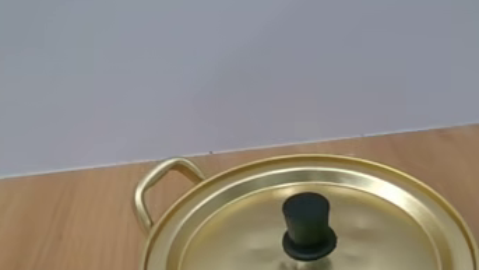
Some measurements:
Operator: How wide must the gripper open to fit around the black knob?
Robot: Somewhere near 0.8 inches.
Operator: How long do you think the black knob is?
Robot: I make the black knob about 1.3 inches.
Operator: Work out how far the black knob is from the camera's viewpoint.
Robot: It's roughly 10.2 inches from the lens.
